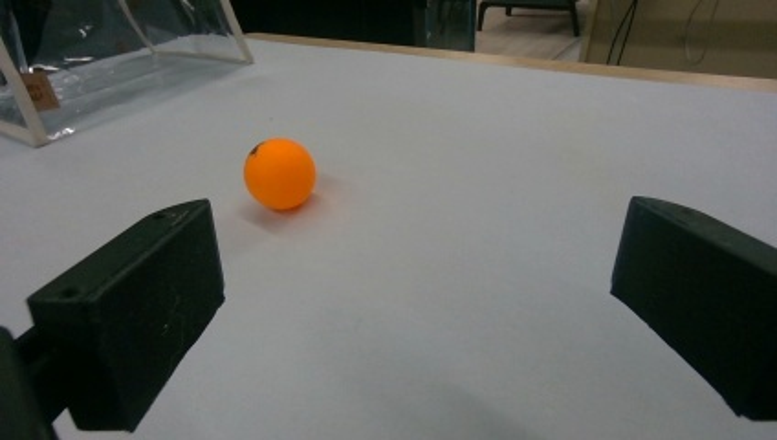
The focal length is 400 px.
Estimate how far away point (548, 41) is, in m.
2.23
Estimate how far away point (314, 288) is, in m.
0.18
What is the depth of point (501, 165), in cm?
25.2
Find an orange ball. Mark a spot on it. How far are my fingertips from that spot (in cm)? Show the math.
Where the fingertips would meet: pixel (419, 243), depth ≈ 11.2 cm
Orange ball: pixel (279, 169), depth ≈ 21.3 cm
Forward = object depth − fingertip depth = 21.3 − 11.2 = 10.1 cm
Right of the fingertips ≈ -6.7 cm
Down from the fingertips ≈ -3.3 cm
Distance = √(forward² + right² + down²) = √(10.1² + (-6.7)² + (-3.3)²) = 12.6 cm
